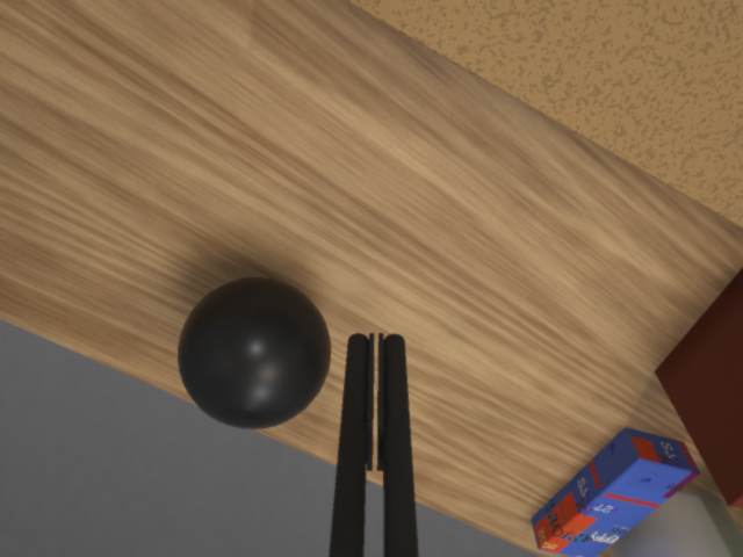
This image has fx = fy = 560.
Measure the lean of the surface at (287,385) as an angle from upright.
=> About 54 degrees
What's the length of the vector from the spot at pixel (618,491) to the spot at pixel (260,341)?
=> About 21.3 centimetres
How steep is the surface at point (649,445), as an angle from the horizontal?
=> About 90 degrees
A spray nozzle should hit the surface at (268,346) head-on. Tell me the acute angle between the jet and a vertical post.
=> About 50 degrees
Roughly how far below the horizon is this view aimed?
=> About 52 degrees
